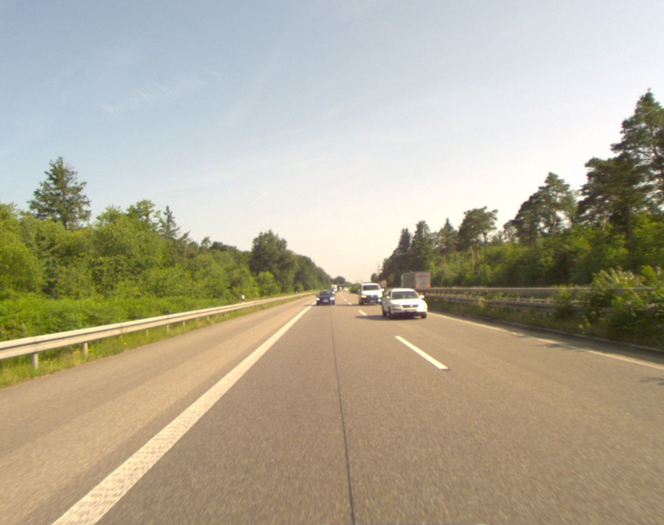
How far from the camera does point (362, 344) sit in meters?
13.6

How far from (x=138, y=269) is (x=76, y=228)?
35284 millimetres

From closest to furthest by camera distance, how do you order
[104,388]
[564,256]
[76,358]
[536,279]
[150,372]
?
[104,388] → [150,372] → [76,358] → [564,256] → [536,279]

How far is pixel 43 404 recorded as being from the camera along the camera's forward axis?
7166 mm

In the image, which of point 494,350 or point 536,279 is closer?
point 494,350

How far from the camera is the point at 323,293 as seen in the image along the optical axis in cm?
4663

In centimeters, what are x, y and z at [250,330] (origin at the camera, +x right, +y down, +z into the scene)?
(-344, 290, 1937)

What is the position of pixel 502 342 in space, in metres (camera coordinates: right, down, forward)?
(4.76, 2.27, 13.02)

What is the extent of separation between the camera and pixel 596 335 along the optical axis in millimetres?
11685

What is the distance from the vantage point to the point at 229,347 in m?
13.7

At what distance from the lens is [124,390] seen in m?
7.97

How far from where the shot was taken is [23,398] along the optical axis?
7.70 m

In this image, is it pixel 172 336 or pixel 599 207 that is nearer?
pixel 172 336

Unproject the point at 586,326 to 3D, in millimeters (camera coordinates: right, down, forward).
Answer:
(6875, 1771, 12651)

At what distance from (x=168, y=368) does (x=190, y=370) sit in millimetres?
722

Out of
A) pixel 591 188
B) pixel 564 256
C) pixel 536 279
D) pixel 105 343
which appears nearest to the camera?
pixel 105 343

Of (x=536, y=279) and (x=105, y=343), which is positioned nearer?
(x=105, y=343)

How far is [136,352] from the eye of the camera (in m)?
13.2

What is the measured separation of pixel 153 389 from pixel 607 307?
38.3ft

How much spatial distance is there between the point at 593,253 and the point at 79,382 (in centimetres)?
6369

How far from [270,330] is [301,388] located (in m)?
11.6

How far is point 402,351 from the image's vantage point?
11.8 metres

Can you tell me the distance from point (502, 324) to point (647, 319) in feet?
24.4
